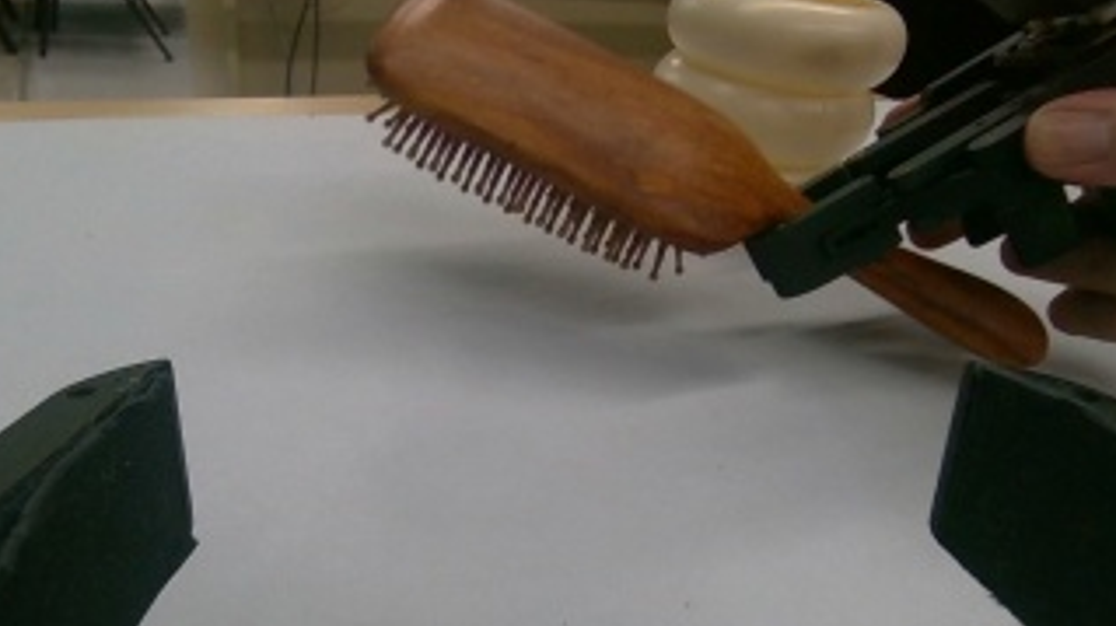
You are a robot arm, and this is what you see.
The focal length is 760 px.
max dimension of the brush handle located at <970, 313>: 0.063m
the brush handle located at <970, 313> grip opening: 0.021m
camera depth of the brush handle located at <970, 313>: 0.243m
